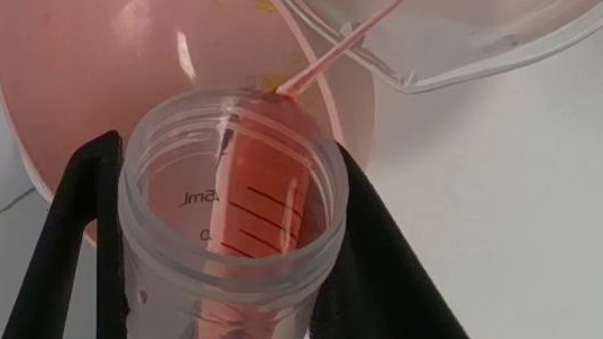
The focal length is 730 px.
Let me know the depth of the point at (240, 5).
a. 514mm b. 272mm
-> b
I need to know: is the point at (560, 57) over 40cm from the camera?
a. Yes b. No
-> b
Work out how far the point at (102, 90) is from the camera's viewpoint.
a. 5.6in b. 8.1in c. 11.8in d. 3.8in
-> c
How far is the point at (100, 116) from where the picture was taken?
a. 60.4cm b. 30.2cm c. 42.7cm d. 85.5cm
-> b
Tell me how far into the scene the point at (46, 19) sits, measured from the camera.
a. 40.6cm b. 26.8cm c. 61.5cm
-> b
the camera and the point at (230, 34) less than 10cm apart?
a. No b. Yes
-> a
